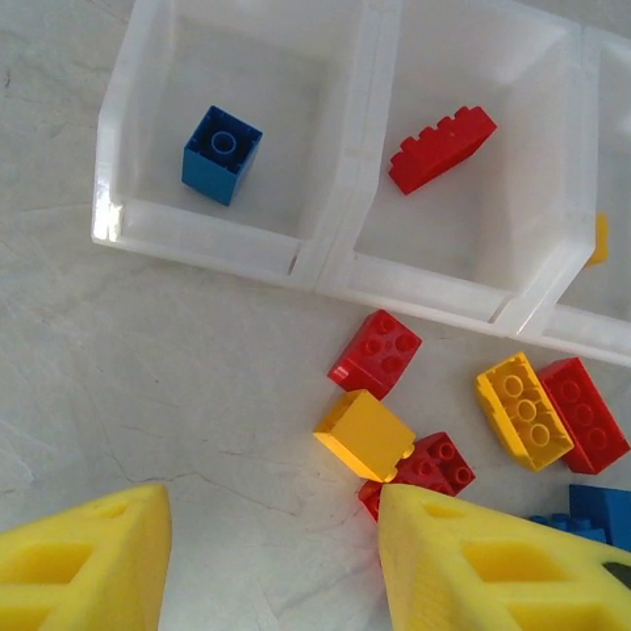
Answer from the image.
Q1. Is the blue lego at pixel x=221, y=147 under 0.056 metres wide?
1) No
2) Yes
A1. 2) Yes

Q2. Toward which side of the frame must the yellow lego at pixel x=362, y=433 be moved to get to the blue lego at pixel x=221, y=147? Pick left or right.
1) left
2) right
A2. 1) left

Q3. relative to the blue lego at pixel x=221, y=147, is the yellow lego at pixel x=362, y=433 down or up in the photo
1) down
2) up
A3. 1) down

